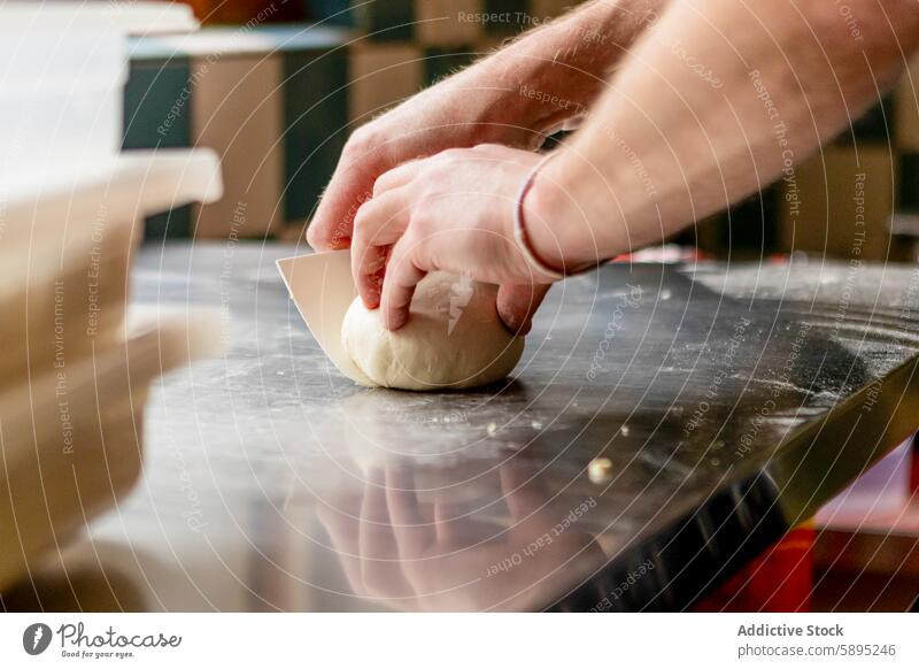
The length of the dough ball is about 113 mm.
